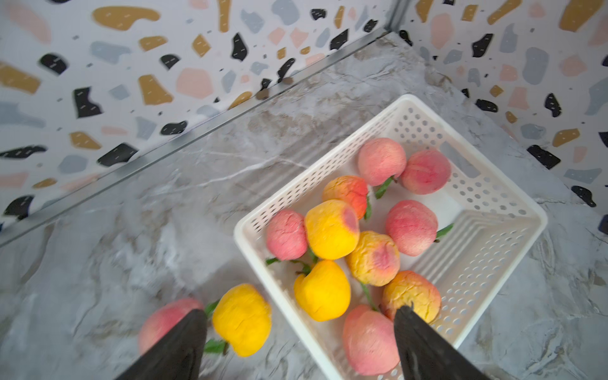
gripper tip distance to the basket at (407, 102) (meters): 0.35
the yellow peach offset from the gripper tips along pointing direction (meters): 0.09
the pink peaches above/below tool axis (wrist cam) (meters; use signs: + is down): 0.13
